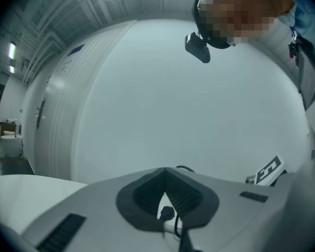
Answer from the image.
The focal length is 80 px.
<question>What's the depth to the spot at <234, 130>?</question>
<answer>0.281 m</answer>
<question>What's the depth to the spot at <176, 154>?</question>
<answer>0.295 m</answer>
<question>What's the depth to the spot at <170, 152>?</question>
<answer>0.298 m</answer>
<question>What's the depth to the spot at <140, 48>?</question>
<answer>0.397 m</answer>
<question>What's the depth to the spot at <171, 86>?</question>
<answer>0.337 m</answer>
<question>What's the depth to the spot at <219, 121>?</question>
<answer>0.295 m</answer>
